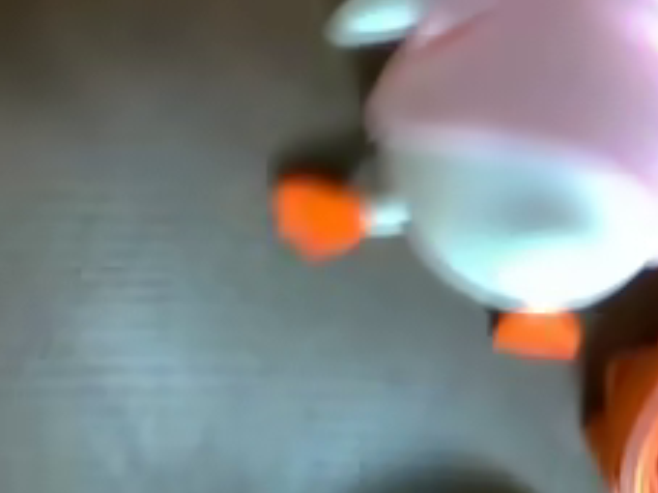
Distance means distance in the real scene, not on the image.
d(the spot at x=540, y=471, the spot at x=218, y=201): 8.8 cm.
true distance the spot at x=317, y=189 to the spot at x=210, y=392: 4.9 cm.
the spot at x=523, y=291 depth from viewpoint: 15.6 cm.
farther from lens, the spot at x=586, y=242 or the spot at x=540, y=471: The spot at x=540, y=471.
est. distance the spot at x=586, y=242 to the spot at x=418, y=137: 2.9 cm.
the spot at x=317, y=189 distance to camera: 17.4 cm.
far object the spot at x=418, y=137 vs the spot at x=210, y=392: The spot at x=210, y=392.
